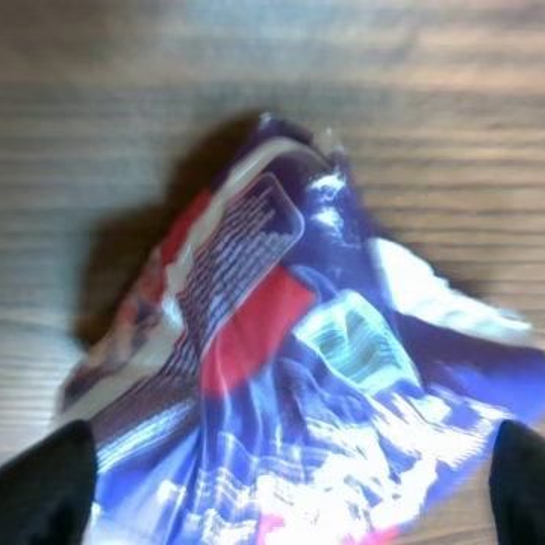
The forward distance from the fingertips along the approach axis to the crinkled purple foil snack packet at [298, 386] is 2.7 centimetres.
